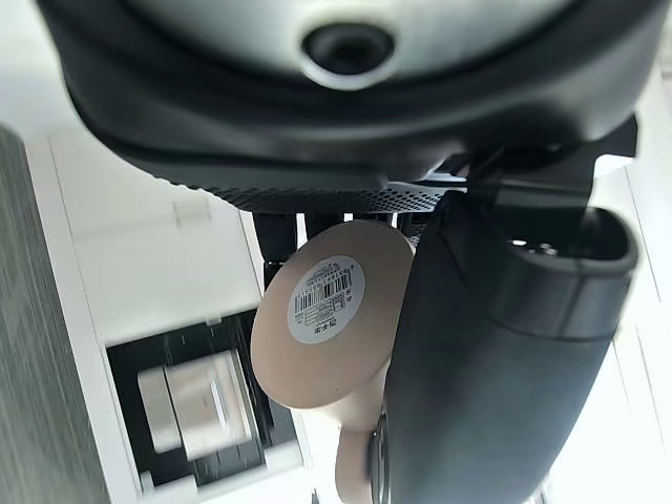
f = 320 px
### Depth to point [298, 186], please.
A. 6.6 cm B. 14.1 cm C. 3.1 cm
A. 6.6 cm

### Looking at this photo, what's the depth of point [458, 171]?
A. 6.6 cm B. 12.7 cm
A. 6.6 cm

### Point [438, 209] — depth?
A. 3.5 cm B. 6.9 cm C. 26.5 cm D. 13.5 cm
B. 6.9 cm

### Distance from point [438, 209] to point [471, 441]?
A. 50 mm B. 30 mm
A. 50 mm

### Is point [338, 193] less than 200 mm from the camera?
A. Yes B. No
A. Yes

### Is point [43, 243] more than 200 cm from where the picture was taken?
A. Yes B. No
B. No

